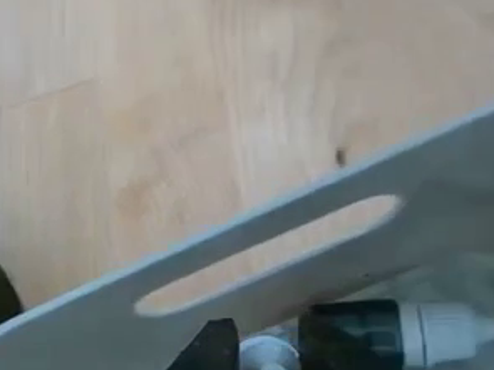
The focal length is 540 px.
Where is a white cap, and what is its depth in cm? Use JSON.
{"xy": [447, 330], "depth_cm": 13.4}
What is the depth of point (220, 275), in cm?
17.4
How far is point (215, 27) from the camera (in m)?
0.198
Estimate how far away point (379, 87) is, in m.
0.172
